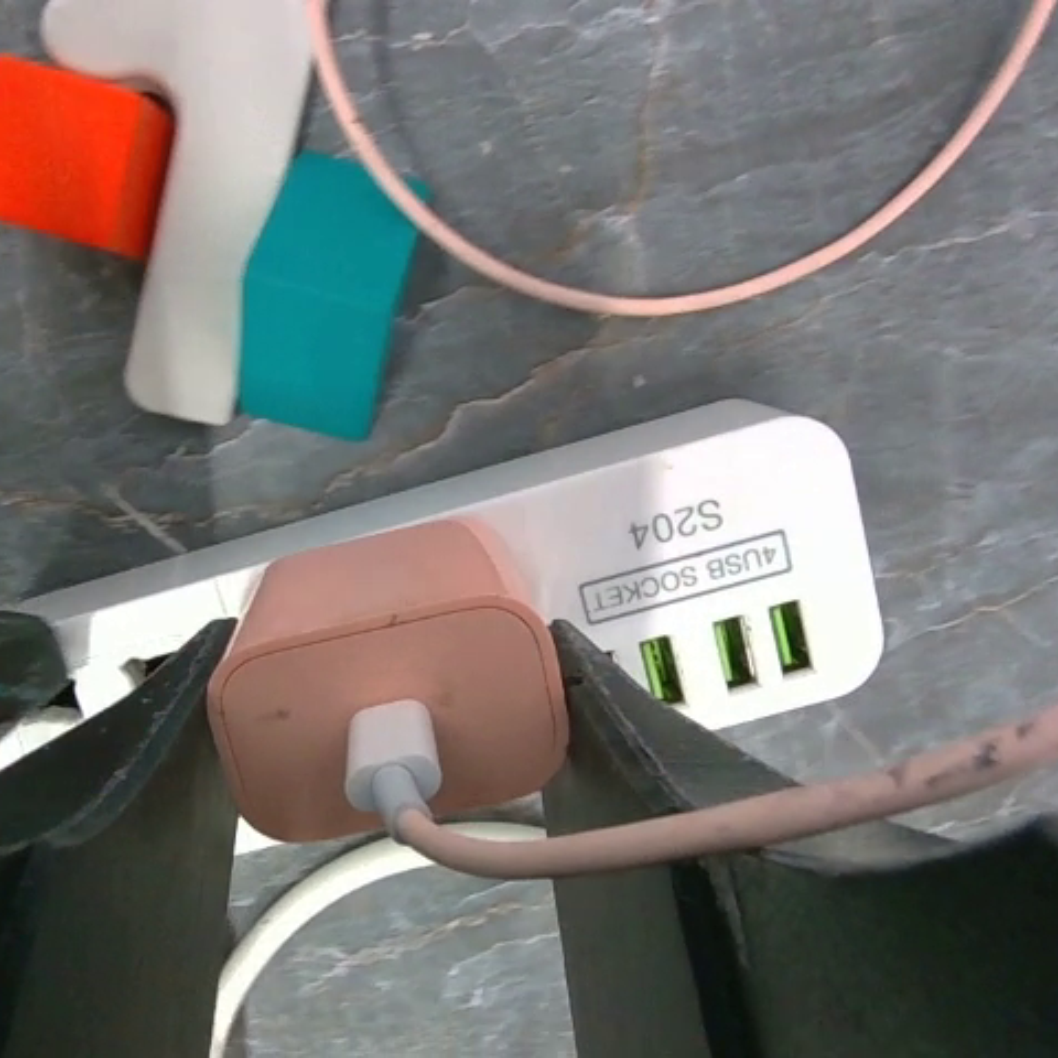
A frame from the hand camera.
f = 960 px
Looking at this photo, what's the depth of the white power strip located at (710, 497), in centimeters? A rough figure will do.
Its depth is about 15 centimeters.
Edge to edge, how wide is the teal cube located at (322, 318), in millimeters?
I'd put it at 25 millimeters.
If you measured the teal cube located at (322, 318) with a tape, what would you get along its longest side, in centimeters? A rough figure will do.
My estimate is 5 centimeters.
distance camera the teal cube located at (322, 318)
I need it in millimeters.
Roughly 159 millimeters from the viewpoint.
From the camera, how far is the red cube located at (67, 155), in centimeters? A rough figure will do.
Depth: 15 centimeters.
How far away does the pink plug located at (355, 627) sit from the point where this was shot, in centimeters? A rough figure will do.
11 centimeters, roughly.
